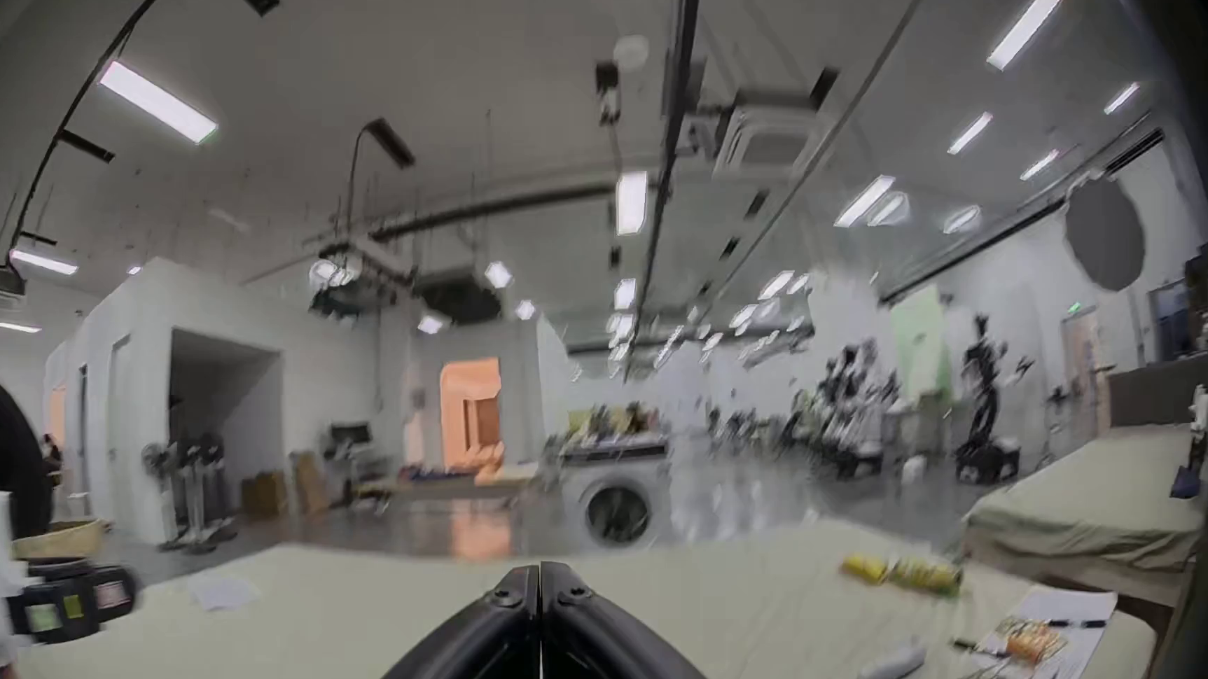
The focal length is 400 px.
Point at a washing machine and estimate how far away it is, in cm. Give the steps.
Position in the image: (613, 482)
Edge pixels: (561, 495), (669, 489)
Size in pixels = sqrt((669 - 561)**2 + (495 - 489)**2) = 108 px
True size ~ 58.3 cm
Depth = focal length * true size / size in pixels = 400 * 58.3 / 108 = 215.9 cm
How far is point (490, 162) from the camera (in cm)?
580.6
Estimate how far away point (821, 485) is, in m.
3.913
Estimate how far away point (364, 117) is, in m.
4.284
